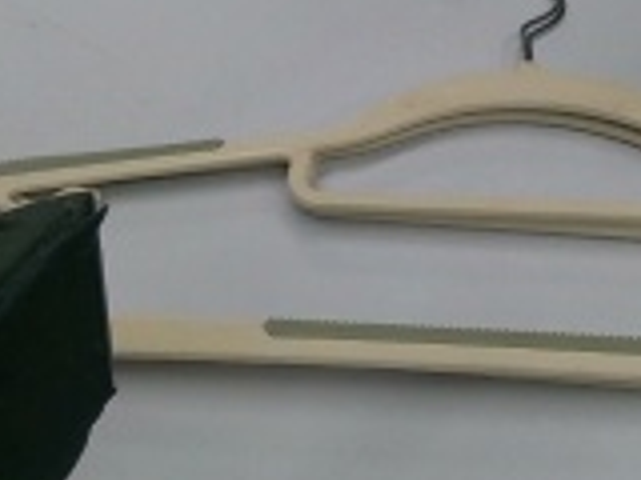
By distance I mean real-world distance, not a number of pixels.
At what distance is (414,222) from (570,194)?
0.171 ft

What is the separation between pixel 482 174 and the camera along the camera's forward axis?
28.2 cm

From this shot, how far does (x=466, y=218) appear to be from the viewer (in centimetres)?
26.7

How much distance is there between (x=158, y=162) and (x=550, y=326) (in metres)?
0.136

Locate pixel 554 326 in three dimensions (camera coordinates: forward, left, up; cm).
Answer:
(24.0, -6.5, -2.4)

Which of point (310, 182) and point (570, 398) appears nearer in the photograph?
point (570, 398)

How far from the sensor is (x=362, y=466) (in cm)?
21.5

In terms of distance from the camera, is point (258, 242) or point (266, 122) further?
point (266, 122)

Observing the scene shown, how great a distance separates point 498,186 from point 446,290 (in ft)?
0.155

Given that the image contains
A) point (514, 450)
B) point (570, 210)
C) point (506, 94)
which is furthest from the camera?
point (506, 94)

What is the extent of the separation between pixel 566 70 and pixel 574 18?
0.037 metres

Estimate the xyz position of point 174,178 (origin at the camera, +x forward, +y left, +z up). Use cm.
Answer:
(28.8, 4.7, 2.1)

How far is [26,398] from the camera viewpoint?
0.081m

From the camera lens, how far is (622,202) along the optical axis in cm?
26.4

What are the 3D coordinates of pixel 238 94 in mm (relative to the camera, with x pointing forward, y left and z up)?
(316, 29, 53)

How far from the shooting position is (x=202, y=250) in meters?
0.265

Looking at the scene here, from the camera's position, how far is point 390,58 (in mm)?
326

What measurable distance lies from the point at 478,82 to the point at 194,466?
16.7 cm

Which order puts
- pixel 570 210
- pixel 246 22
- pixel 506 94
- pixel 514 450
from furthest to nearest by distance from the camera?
pixel 246 22, pixel 506 94, pixel 570 210, pixel 514 450

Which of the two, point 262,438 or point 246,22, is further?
point 246,22

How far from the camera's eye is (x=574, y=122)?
295 mm

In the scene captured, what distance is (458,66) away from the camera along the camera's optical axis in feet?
1.056

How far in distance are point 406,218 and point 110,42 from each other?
148 millimetres
